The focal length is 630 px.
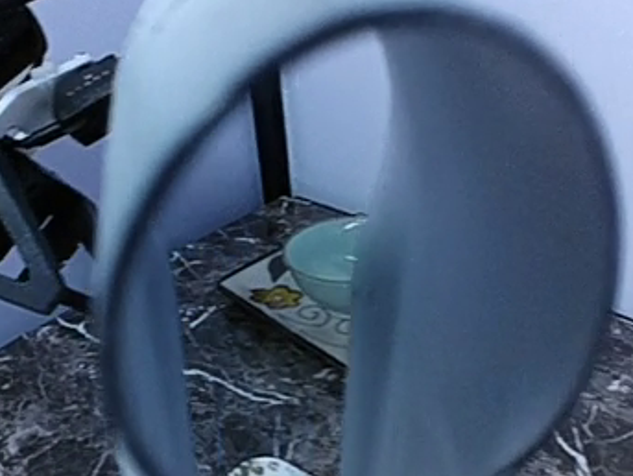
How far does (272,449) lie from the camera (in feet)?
1.476

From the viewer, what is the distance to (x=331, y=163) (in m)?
0.816

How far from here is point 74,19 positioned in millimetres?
611

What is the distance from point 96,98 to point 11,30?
0.090 metres

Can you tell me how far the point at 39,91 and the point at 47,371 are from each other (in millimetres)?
340

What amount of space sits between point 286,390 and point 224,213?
0.378 m

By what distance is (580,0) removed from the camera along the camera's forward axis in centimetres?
51.4

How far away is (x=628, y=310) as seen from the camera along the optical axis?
592mm

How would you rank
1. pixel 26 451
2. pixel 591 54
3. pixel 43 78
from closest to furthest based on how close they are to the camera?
1. pixel 43 78
2. pixel 26 451
3. pixel 591 54

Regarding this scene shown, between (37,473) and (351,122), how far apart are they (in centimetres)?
52.9

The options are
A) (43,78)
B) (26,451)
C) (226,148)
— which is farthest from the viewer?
(226,148)

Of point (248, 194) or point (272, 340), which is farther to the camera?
point (248, 194)

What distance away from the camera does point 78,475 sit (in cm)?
43.2

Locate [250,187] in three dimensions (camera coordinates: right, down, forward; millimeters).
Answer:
(-90, -70, 862)

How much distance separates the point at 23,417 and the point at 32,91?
321mm

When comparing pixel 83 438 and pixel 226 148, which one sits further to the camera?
pixel 226 148

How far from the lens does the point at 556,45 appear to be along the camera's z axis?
21.58 inches

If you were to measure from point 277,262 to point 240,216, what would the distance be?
0.219 meters

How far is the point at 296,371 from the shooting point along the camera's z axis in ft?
1.736

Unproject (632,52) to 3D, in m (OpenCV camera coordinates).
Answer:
(0.278, -0.170, 0.500)

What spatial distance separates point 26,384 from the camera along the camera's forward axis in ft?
1.730

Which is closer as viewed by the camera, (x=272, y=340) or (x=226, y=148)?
(x=272, y=340)

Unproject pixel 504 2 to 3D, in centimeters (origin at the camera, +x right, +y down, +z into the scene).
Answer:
(18.0, -22.9, 56.7)
